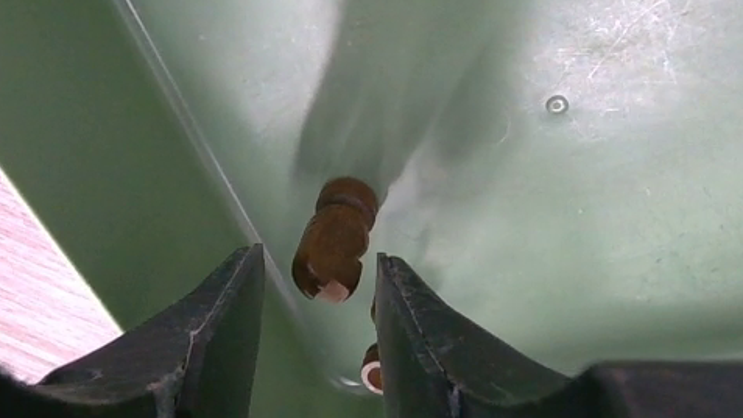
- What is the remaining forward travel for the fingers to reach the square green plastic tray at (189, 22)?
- 5.0 cm.
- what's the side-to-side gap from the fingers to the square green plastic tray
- 3.3 cm left.
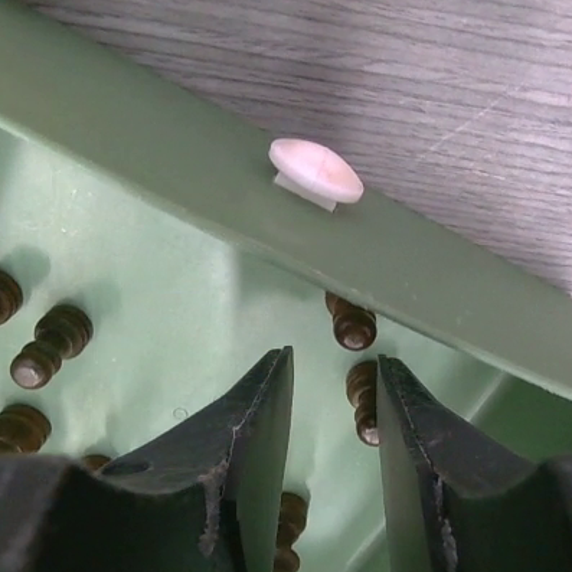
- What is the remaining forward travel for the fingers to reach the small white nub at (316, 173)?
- 0.8 cm.
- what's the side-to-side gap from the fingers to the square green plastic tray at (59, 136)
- 3.9 cm left.
